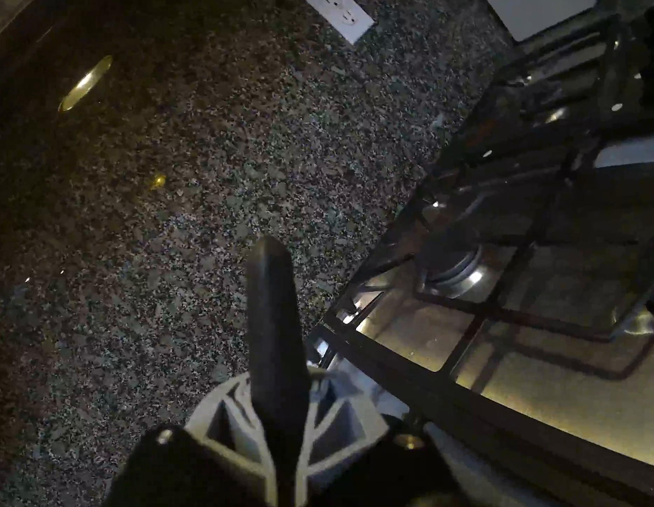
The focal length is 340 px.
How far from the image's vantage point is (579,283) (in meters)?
0.24

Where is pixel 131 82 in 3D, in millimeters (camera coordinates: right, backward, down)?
(-264, -428, -240)

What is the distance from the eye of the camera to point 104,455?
0.42 metres

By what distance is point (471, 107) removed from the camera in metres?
0.66

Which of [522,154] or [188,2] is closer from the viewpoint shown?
[522,154]

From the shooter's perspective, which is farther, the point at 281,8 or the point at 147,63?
the point at 281,8

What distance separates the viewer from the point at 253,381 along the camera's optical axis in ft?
0.33

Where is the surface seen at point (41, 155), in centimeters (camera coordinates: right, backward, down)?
(-37.4, -38.4, -13.5)

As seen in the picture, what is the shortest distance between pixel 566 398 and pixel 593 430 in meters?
0.03

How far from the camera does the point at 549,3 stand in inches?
22.72

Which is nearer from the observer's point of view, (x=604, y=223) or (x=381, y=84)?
(x=604, y=223)

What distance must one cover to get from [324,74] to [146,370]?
527mm

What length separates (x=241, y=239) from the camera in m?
0.49

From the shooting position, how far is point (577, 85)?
397 mm

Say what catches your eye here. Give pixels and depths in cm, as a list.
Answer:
- spoon handle (275, 344): 10.2 cm

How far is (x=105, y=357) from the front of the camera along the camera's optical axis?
419 millimetres

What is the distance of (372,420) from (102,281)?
457 mm

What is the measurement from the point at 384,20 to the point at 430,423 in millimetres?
632
